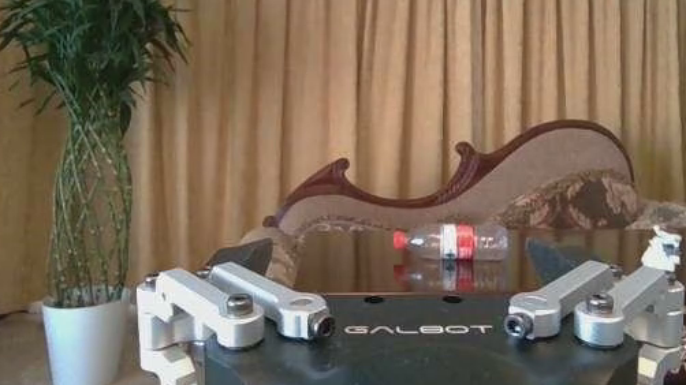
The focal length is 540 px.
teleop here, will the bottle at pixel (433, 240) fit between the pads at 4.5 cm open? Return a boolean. False
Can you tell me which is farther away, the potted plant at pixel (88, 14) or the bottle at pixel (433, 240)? The potted plant is further away.
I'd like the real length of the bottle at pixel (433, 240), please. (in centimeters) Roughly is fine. close to 21 cm
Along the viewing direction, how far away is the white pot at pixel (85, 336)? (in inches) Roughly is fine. About 83 in from the camera.
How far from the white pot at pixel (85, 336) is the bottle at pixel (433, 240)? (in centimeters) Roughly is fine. Looks like 177 cm.
